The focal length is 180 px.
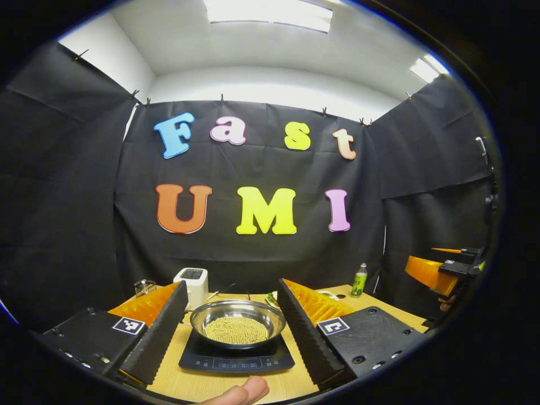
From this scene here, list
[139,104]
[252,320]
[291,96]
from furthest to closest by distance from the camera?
[291,96]
[139,104]
[252,320]

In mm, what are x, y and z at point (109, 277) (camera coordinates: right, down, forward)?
(-823, 462, 587)

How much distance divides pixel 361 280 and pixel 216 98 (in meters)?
1.577

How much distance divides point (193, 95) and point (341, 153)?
129.2 centimetres

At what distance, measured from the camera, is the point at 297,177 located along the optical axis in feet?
3.461

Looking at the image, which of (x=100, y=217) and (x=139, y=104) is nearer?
(x=100, y=217)

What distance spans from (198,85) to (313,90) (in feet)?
3.418

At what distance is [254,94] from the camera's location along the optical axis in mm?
1206

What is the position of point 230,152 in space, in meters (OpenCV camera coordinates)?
(-0.223, -0.337, 1.008)

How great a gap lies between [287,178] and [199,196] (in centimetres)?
51.1

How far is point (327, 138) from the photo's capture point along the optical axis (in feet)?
3.702

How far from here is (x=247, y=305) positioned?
471mm

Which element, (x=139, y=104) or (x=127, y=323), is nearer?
(x=127, y=323)

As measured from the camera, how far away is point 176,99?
1.104 metres

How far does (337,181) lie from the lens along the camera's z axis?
108.6cm

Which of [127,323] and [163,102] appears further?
[163,102]

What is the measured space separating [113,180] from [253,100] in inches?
45.39

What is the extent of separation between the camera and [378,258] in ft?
3.382

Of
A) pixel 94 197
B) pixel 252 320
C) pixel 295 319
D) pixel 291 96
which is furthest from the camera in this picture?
pixel 291 96

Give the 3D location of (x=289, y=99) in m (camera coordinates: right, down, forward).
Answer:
(0.197, -0.930, 1.219)

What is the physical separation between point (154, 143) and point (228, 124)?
501 mm

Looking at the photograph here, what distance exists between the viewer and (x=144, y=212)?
799 mm

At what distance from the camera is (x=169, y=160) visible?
925 mm
